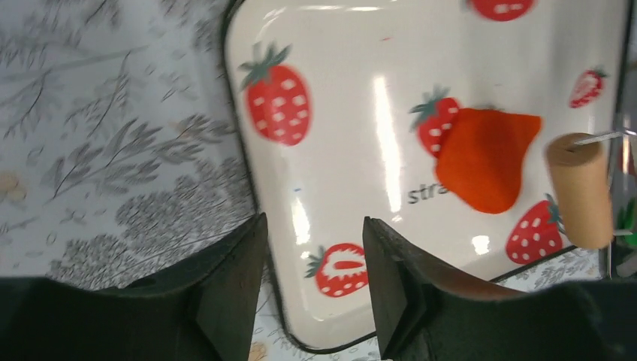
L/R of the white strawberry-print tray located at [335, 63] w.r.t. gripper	right
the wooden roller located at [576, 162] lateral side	right
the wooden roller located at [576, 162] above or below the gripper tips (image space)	above
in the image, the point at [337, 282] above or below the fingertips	below
